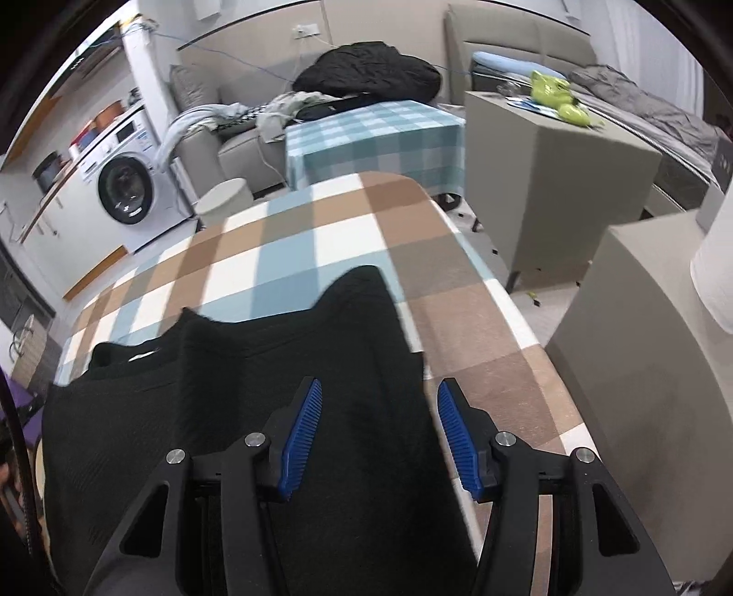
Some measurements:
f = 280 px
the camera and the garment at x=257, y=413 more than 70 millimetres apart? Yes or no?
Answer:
yes
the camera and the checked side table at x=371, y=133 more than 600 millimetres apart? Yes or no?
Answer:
yes
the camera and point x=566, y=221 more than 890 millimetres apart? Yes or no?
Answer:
no
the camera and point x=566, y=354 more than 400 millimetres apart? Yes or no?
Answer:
no
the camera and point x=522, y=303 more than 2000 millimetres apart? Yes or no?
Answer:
no
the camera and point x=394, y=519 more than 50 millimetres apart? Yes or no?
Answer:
yes
